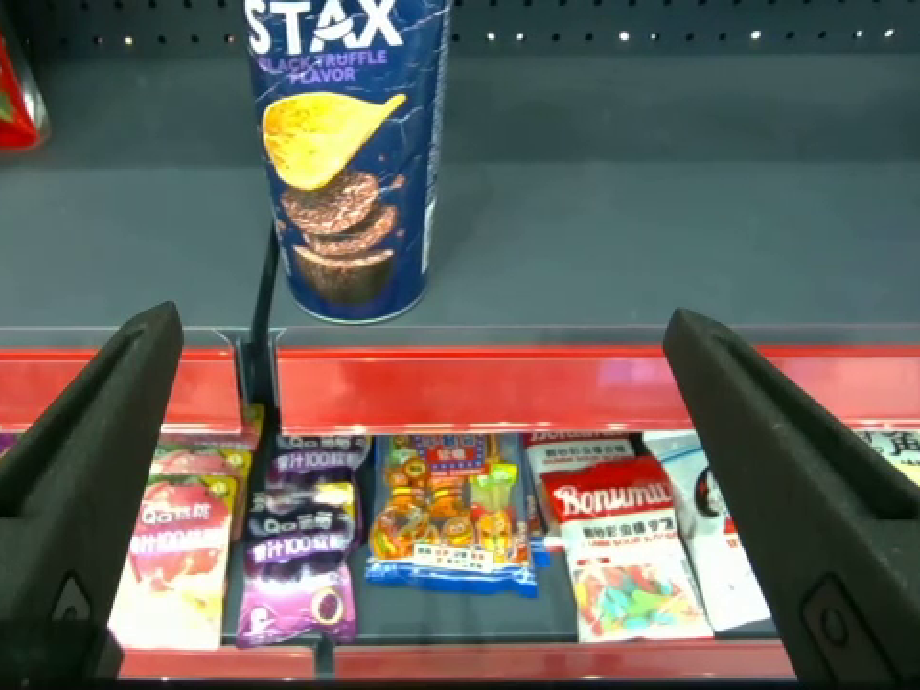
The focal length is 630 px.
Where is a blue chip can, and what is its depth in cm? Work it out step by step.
Pixel: (342, 156)
Opposite edges: (265, 161), (437, 161)
Span in pixels = 437 - 265 = 172 px
Actual span ≈ 6.5 cm
Depth = focal length × actual span / span in pixels = 630 × 6.5 / 172 = 23.8 cm
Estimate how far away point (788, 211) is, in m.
0.334
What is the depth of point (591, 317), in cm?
27.7
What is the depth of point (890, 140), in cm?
38.5
